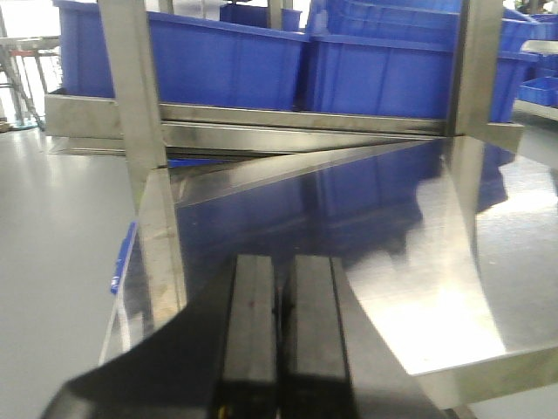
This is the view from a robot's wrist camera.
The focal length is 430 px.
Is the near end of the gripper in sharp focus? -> No, the dark gripper fingers are blurry toward the bottom of the photo.
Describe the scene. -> Two dark gripper fingers point toward a shiny metal table with metal posts. Large blue plastic bins stand on a metal shelf behind it, and a small blue object lies near the table's left edge.
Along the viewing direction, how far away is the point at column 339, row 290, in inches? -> 3.9 inches
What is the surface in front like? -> It is a shiny, reflective metal surface with a raised edge.
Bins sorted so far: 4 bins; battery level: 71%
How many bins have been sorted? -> So far, 4 bins have been sorted.
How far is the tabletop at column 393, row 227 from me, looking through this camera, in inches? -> 19.2 inches
